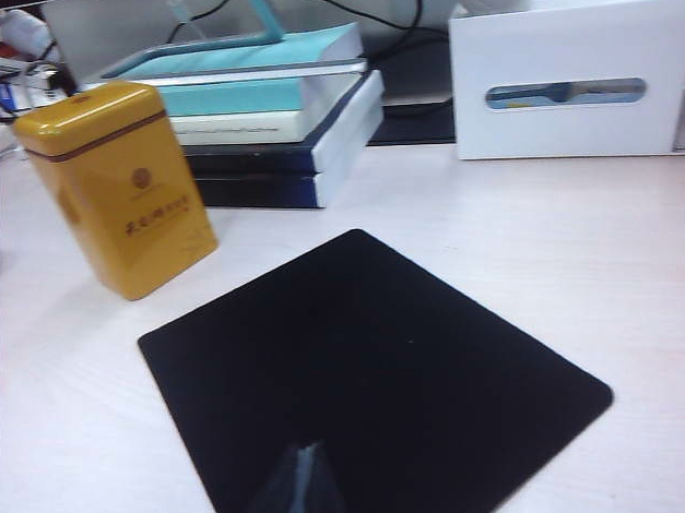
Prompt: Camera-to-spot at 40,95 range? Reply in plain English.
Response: The camera's distance to the spot at 40,95 comes out to 0.826m.

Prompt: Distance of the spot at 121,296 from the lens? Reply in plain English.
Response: The spot at 121,296 appears at a camera distance of 0.373m.

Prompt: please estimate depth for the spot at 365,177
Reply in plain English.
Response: Along the camera's viewing axis, the spot at 365,177 is 0.472m out.

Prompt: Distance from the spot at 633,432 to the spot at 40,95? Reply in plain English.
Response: Measured in 3D, the distance from the spot at 40,95 to the spot at 633,432 is 0.935m.

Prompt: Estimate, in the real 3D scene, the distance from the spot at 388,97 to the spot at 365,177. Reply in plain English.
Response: The straight-line distance between the spot at 388,97 and the spot at 365,177 is 0.208m.

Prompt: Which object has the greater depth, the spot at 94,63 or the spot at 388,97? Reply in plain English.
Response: Comparing the spot at 94,63 with the spot at 388,97, the object at greater depth is the spot at 94,63.

